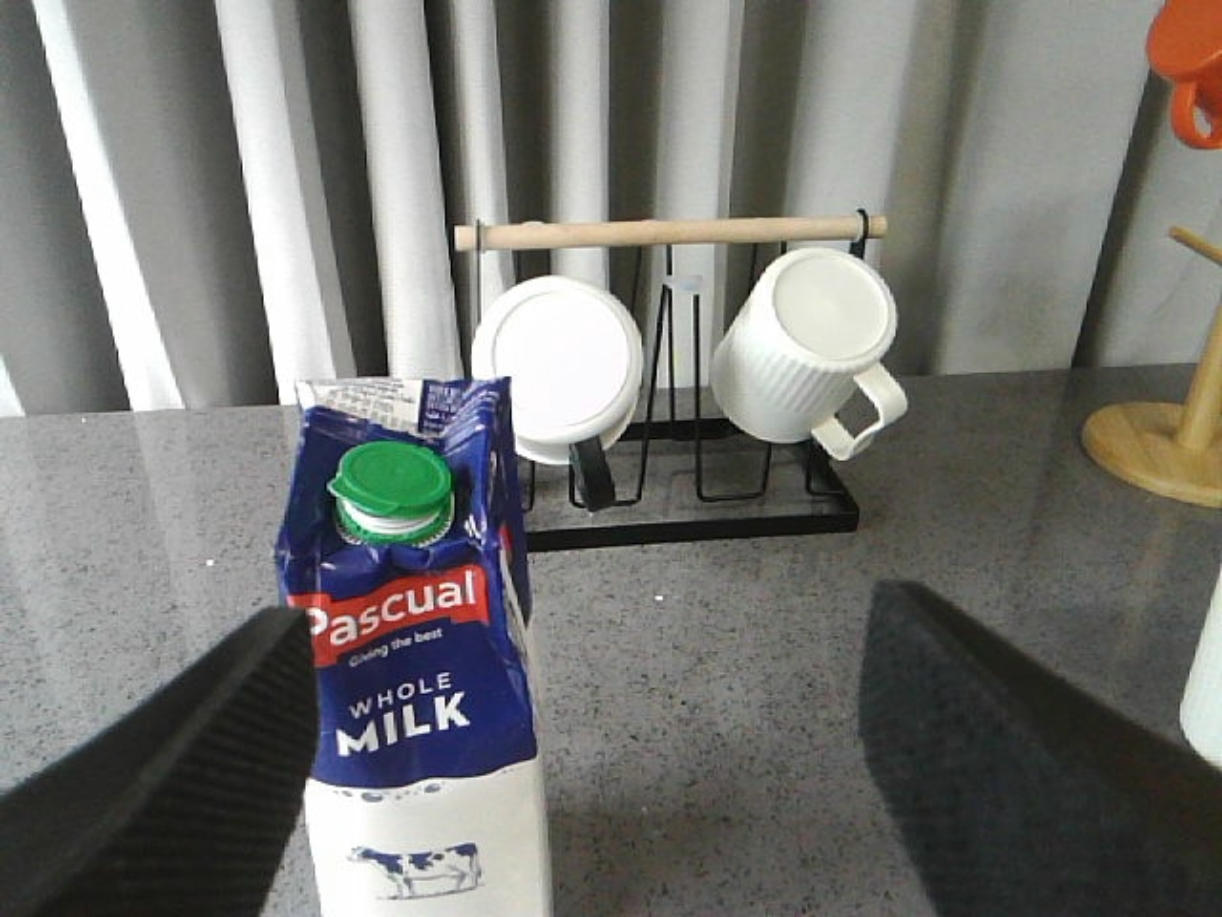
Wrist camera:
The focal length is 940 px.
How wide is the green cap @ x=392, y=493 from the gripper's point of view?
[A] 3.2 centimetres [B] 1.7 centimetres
A
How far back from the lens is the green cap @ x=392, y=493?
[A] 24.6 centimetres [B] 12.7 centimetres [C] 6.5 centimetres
A
